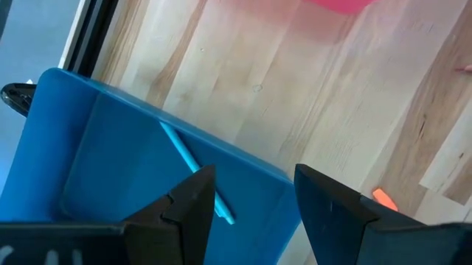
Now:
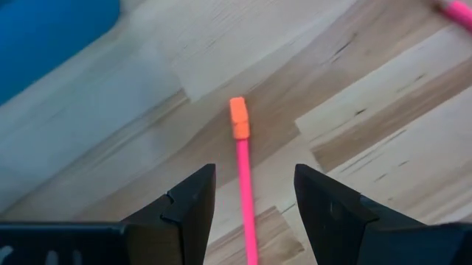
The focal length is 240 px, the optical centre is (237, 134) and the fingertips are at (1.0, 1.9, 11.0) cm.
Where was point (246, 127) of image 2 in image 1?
[392, 205]
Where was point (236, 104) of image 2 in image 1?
[378, 194]
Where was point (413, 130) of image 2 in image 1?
out of view
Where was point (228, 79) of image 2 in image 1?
[364, 180]
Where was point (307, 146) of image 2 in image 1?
[438, 194]
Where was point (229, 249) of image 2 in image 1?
out of view
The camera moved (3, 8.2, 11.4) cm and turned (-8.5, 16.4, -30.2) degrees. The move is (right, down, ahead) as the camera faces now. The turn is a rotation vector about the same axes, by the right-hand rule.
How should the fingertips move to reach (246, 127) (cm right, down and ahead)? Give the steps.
Match in image 1: (392, 205)
Lens distortion: small
Without the rotation = (392, 205) rotated by (8.5, -16.4, 30.2) degrees = (268, 205)
Parallax in y = 205 - 127 = 78 px
Pixels from centre = 205 - 134 = 71 px
Depth = (focal length * move down - pixels from centre * move ahead) / parallax = (240 * 8.2 - 71 * 11.4) / 78 = (1968 - 809.4) / 78 = 1158.6 / 78 = 14.9 cm
Right of the camera = (x - centre x) * depth / focal length = (246 - 237) * 14.9 / 240 = 0.6 cm
Down from the camera = (y - centre y) * depth / focal length = (127 - 134) * 14.9 / 240 = -0.4 cm
Offset = (right, down, depth) - fingertips = (0.6, -0.4, 14.9) - (1.0, 1.9, 11.0) = (-0.4, -2.3, 3.9) cm
Between the fingers? no
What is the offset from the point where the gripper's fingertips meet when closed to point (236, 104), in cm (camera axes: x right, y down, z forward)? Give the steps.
Match in image 1: (378, 194)
Lens distortion: small
Without the rotation = (378, 194) rotated by (8.5, -16.4, 30.2) degrees = (263, 193)
Parallax in y = 193 - 104 = 89 px
Pixels from centre = 193 - 134 = 59 px
Depth = (focal length * move down - pixels from centre * move ahead) / parallax = (240 * 8.2 - 59 * 11.4) / 89 = (1968 - 672.6) / 89 = 1295.4 / 89 = 14.6 cm
Right of the camera = (x - centre x) * depth / focal length = (236 - 237) * 14.6 / 240 = -0.1 cm
Down from the camera = (y - centre y) * depth / focal length = (104 - 134) * 14.6 / 240 = -1.8 cm
Offset = (right, down, depth) - fingertips = (-0.1, -1.8, 14.6) - (1.0, 1.9, 11.0) = (-1.1, -3.7, 3.6) cm
Between the fingers? no
